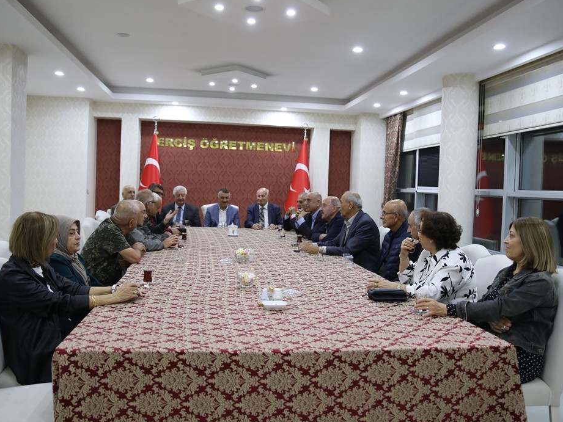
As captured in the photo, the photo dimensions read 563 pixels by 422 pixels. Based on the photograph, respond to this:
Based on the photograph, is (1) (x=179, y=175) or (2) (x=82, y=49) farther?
(1) (x=179, y=175)

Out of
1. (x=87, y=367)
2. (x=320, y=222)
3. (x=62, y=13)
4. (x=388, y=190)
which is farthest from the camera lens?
(x=388, y=190)

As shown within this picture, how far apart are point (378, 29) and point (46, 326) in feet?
14.9

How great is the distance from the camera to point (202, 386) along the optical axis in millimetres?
1672

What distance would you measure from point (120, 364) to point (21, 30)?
4.66 m

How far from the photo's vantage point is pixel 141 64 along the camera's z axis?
7195 mm

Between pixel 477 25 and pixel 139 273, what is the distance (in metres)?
4.06

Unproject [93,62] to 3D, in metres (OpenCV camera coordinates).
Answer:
(-2.77, -2.20, 7.16)

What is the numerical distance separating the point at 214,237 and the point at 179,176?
4.66 meters

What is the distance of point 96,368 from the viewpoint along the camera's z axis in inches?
64.3

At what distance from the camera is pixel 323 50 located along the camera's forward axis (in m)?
6.25

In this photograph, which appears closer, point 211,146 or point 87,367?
point 87,367

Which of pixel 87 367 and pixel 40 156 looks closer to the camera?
pixel 87 367

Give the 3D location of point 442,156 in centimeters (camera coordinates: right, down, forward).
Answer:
(216, -74, 665)

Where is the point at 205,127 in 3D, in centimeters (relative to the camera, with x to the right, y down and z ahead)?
(-157, -171, 1002)

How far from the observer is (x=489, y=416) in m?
1.85

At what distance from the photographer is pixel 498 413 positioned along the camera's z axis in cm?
186

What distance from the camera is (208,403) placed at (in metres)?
1.68

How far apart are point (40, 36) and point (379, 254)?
13.9 feet

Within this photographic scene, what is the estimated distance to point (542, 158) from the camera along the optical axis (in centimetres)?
564

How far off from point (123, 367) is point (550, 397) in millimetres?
1961

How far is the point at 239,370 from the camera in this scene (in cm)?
169

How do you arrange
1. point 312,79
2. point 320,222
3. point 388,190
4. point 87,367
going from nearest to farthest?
point 87,367 → point 320,222 → point 312,79 → point 388,190
